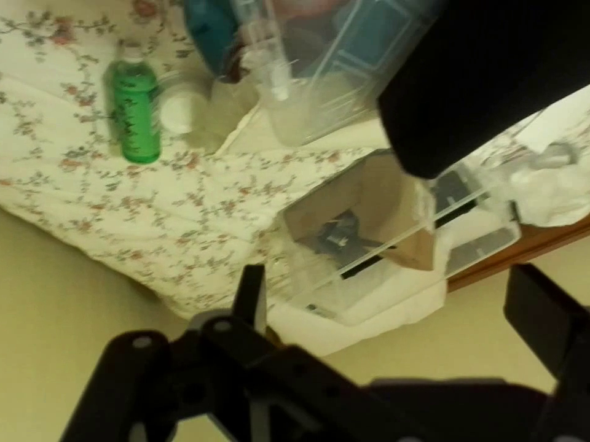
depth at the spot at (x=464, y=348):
162.6cm
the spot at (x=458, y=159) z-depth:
50.6cm
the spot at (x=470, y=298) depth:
172.1cm
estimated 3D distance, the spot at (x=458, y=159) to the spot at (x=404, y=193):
52.1cm
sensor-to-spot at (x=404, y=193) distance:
102.4cm
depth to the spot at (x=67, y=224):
93.4cm
